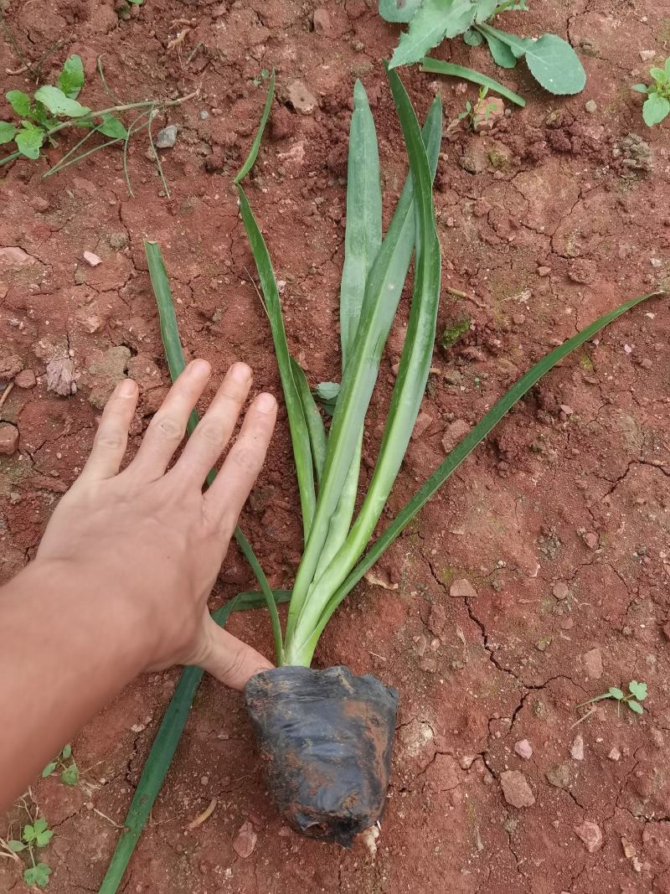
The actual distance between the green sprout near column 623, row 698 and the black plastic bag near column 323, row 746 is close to 20 cm.
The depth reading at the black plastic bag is 42 cm.
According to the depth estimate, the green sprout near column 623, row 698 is 50 cm from the camera.
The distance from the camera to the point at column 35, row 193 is 56 cm.
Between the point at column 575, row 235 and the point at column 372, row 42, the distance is 22 cm.
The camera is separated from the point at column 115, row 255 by 56 cm.
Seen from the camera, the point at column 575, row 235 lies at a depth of 59 cm.
